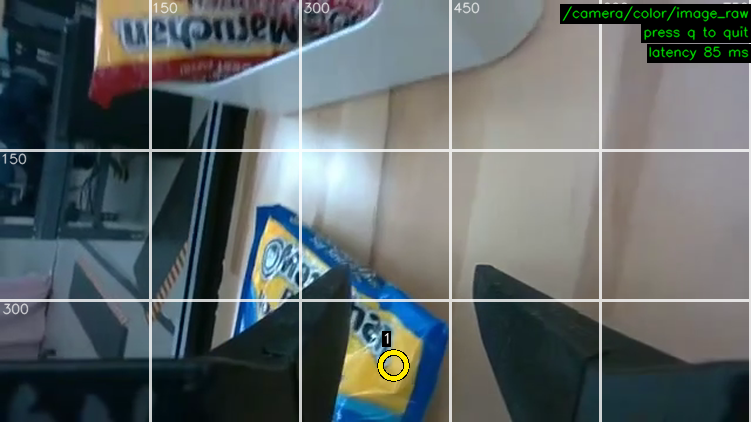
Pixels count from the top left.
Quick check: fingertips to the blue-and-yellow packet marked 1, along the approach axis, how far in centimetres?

The blue-and-yellow packet marked 1 is 0.7 centimeters ahead.

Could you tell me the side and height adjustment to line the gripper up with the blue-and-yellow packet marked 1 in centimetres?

0.5 centimeters to the left and 3.7 centimeters down should do it.

